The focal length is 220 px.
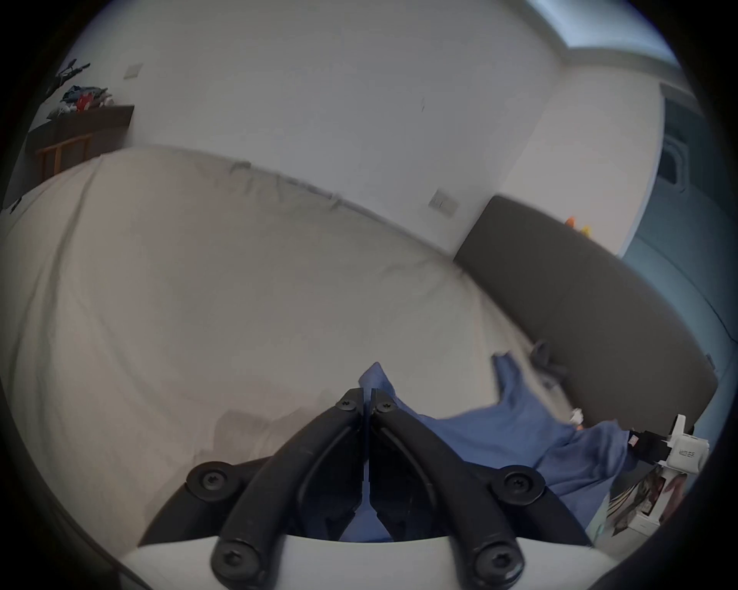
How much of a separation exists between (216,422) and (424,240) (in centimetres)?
128.4

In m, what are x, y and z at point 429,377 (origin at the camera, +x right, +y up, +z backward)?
(0.096, -0.131, -0.329)

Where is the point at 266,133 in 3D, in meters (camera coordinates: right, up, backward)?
(-0.489, 0.779, -0.780)

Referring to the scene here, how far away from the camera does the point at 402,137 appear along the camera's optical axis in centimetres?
89.4

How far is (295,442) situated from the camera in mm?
61

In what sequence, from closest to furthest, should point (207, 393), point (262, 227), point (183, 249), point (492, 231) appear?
point (207, 393)
point (183, 249)
point (262, 227)
point (492, 231)

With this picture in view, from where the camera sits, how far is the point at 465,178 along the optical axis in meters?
1.046

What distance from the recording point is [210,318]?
215mm

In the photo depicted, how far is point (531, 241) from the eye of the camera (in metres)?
0.806

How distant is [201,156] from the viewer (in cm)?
67.5

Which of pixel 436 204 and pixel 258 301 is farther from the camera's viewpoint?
pixel 436 204

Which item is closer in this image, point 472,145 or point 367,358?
point 367,358

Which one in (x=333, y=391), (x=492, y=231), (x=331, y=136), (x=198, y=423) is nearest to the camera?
(x=198, y=423)

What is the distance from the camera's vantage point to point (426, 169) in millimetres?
1007

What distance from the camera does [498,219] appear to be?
3.360 ft

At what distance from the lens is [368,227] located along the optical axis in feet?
2.810

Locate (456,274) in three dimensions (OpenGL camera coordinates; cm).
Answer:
(41.2, 10.1, -98.5)

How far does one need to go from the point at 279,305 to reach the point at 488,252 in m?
1.099

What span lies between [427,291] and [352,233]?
0.309 meters

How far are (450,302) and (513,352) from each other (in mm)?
268

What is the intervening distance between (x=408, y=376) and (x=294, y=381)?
17.0 centimetres

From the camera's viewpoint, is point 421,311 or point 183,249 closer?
point 183,249

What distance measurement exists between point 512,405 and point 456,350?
168 mm
